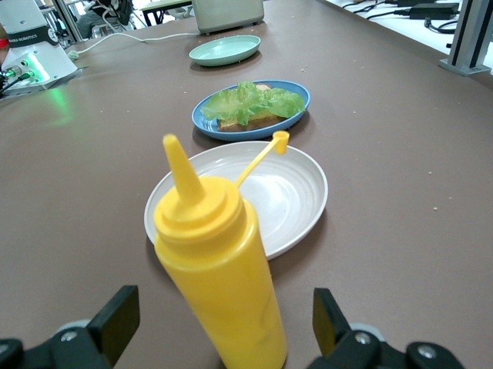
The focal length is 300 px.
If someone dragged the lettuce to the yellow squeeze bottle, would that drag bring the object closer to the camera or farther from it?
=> closer
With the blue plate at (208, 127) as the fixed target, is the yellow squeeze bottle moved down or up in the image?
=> up
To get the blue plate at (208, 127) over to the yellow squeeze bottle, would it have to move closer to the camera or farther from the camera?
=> closer
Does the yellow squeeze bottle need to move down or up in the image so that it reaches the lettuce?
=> up
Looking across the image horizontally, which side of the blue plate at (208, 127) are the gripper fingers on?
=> right
